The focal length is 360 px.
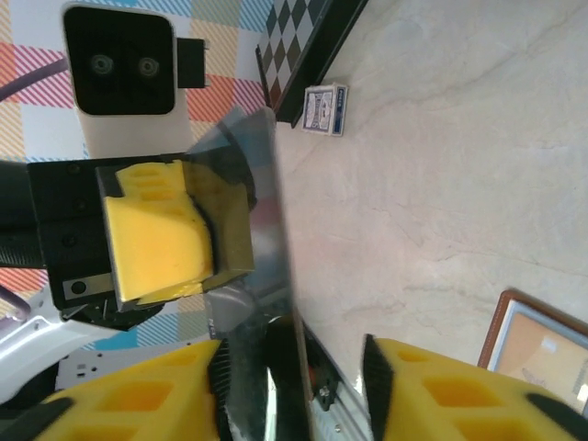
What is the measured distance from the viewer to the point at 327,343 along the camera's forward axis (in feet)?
1.722

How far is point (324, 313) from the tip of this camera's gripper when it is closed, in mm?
453

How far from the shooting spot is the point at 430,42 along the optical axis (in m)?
0.337

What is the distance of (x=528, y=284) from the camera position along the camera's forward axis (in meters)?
0.257

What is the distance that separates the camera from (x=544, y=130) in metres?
0.246

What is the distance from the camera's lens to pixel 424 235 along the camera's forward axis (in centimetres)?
34.9

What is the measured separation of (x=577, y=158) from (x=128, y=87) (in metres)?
0.264

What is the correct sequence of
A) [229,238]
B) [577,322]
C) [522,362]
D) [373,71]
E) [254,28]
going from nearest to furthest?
[229,238], [577,322], [522,362], [373,71], [254,28]

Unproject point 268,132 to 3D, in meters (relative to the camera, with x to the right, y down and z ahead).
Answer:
(-0.004, -0.017, 0.068)

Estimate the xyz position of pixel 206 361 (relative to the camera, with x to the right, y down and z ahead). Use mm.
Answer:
(-18, 30, 76)

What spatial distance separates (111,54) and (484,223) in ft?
0.917

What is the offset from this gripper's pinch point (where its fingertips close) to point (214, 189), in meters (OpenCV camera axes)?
(-0.022, -0.044, 0.006)

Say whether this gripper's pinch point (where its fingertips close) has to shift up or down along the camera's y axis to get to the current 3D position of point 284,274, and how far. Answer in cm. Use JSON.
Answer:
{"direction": "up", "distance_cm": 2.5}

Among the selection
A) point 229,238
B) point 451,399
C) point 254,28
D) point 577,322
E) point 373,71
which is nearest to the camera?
point 451,399

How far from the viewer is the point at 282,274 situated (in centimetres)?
7.0

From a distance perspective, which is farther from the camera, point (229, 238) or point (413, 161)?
point (413, 161)

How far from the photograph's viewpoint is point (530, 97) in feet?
0.833

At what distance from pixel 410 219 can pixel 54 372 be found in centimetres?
43.9

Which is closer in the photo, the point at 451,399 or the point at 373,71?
the point at 451,399

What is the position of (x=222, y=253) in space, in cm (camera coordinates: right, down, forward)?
(-1.8, 0.9, 10.0)

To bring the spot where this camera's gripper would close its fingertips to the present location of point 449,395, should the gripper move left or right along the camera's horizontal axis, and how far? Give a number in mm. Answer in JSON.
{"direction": "right", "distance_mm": 30}

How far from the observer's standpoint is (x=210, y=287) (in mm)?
114

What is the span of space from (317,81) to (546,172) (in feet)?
1.167

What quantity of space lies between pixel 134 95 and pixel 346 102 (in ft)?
1.169

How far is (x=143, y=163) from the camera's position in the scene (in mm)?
146

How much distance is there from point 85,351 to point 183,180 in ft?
1.360
